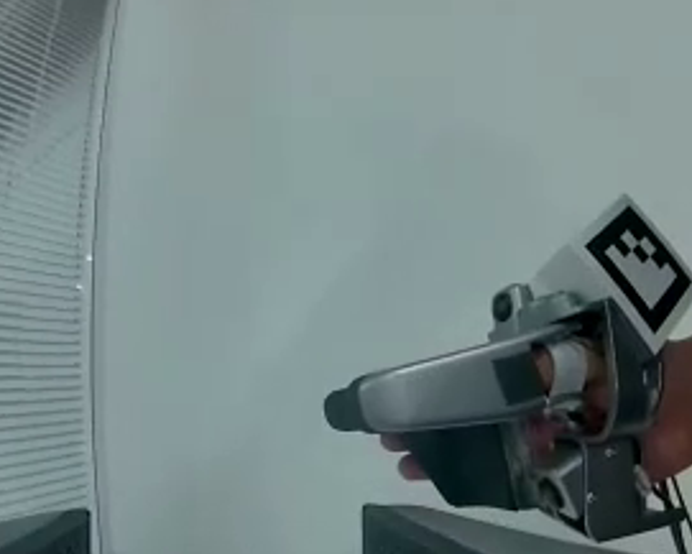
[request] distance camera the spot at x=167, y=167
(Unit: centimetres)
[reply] 96.8 cm
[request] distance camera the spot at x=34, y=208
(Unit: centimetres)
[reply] 59.6 cm
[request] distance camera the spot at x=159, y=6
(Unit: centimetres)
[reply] 100.6 cm
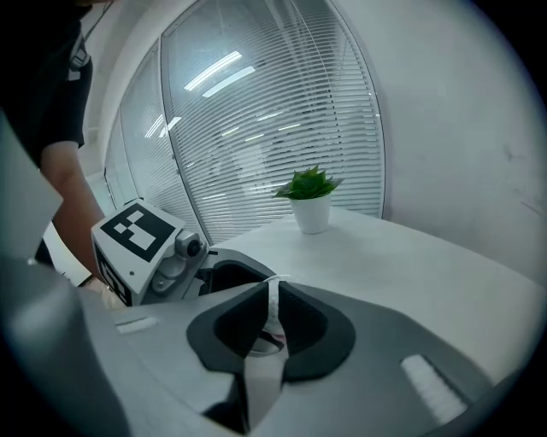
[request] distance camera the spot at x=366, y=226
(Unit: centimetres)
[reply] 30.4 cm
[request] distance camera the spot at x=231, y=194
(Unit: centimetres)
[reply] 69.9 cm
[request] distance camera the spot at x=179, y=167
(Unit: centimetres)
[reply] 73.1 cm
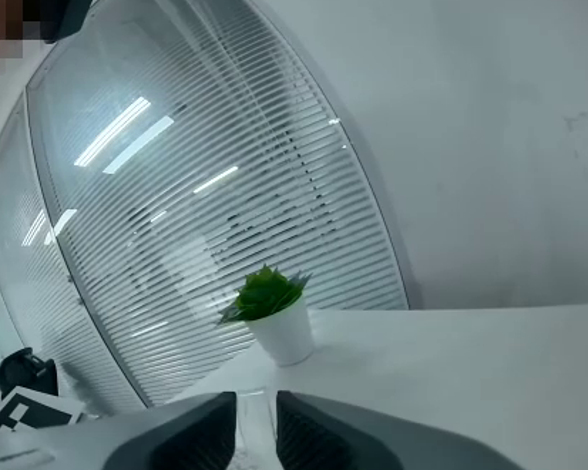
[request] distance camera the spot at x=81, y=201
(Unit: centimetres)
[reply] 59.7 cm
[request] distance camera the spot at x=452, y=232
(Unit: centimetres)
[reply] 51.5 cm
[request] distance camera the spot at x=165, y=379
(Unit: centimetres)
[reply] 61.9 cm
